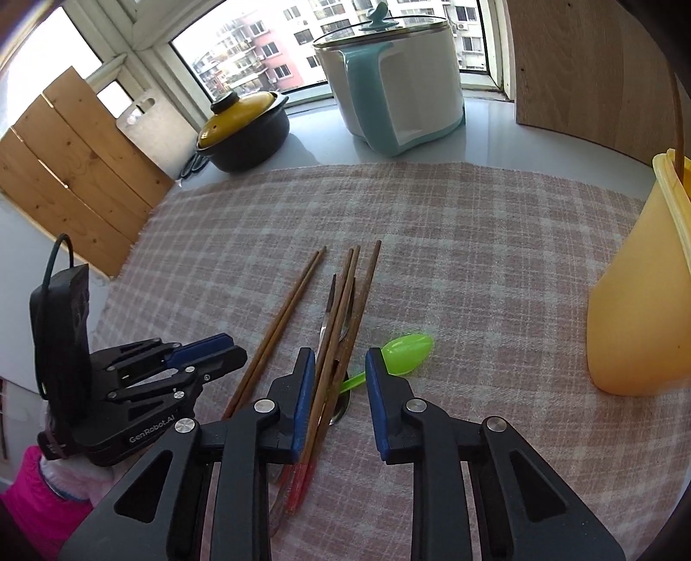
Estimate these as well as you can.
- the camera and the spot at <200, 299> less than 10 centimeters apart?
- No.
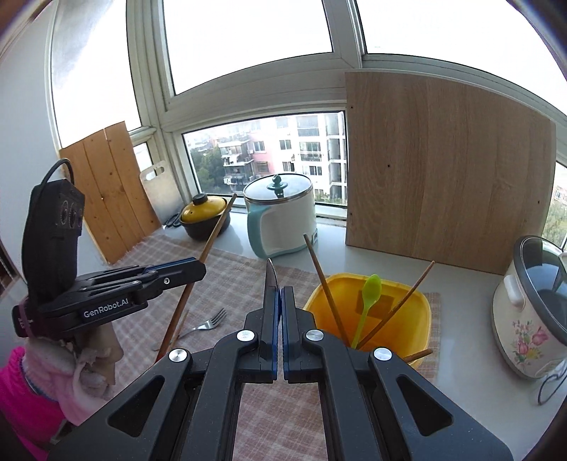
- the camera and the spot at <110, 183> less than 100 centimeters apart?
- Yes.
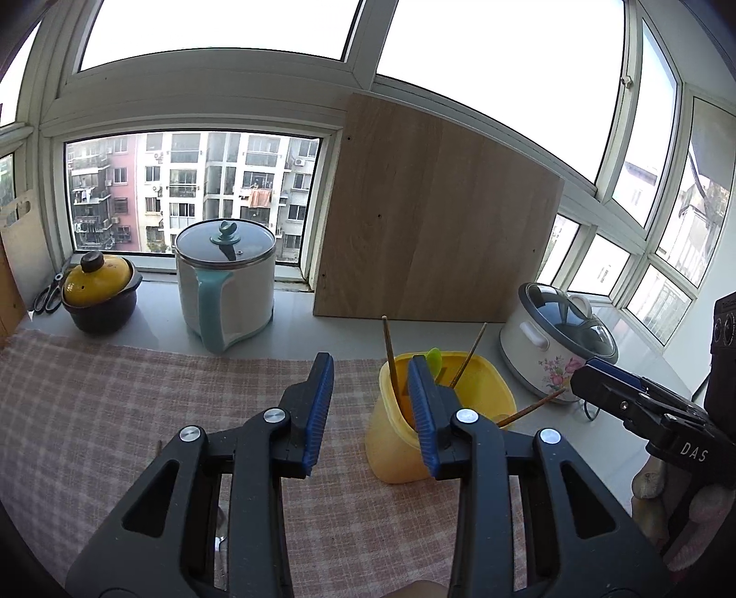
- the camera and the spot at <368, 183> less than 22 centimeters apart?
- No.
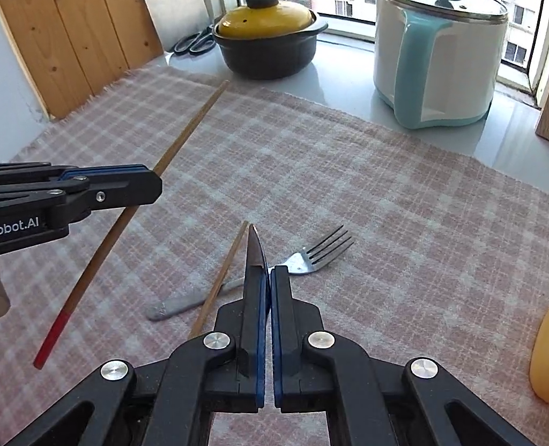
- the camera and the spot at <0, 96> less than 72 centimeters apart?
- Yes.
